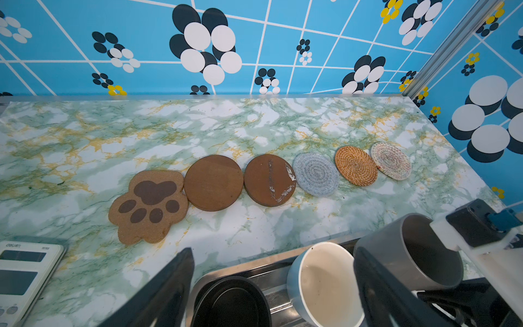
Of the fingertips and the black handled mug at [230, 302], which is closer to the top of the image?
The fingertips
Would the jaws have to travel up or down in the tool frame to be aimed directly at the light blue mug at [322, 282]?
Down
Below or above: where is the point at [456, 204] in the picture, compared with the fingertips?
Above
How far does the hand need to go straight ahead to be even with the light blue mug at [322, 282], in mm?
Approximately 107 millimetres
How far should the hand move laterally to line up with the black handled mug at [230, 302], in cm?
5.8 centimetres to the left
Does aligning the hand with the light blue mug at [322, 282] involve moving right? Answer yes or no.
Yes
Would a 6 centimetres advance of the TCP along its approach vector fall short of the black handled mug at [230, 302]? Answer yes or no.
Yes
